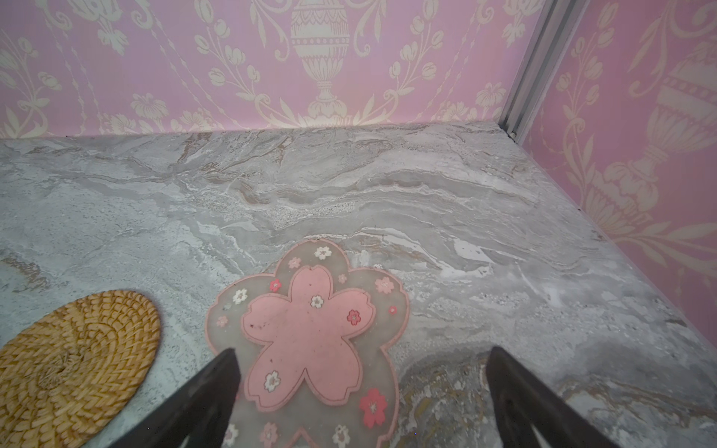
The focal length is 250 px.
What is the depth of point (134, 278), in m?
0.217
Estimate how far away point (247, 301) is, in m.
0.201
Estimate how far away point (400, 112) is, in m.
0.433
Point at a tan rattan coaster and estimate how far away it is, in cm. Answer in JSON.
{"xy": [75, 364], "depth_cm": 16.8}
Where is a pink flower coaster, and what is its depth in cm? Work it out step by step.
Pixel: (312, 321)
Edges: (209, 343), (393, 343)
Apparent size = 393 - 209 = 184 px
Physical size: about 13.1 cm
Depth = focal length * physical size / apparent size = 250 * 13.1 / 184 = 17.8 cm
